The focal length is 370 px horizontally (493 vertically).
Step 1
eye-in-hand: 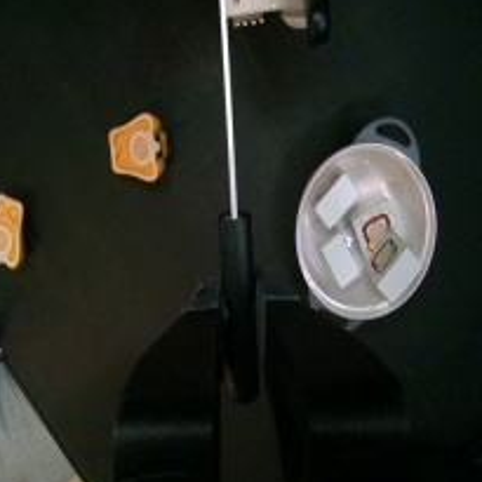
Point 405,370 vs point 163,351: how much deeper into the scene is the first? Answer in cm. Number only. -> 30.5
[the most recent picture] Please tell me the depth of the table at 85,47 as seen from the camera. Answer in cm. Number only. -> 36.8
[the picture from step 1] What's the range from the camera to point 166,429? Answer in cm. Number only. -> 7.1
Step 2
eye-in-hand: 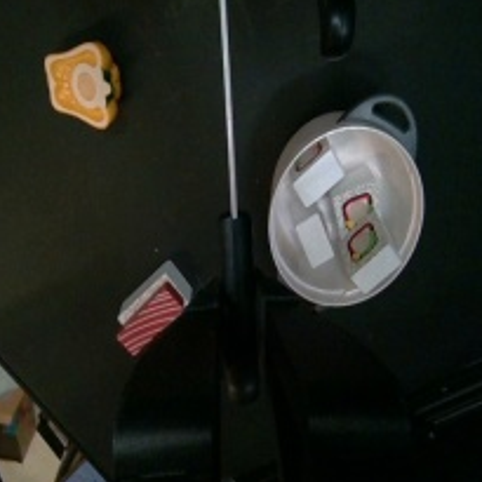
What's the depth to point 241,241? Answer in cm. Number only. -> 12.1
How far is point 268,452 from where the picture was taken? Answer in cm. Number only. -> 47.0
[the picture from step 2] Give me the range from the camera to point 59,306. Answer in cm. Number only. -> 39.1
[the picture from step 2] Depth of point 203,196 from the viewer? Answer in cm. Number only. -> 34.0
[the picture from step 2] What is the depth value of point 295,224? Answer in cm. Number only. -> 31.7
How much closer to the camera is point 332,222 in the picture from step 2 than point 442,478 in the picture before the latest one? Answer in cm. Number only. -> 8.8
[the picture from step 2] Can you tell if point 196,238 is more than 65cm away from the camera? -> No.
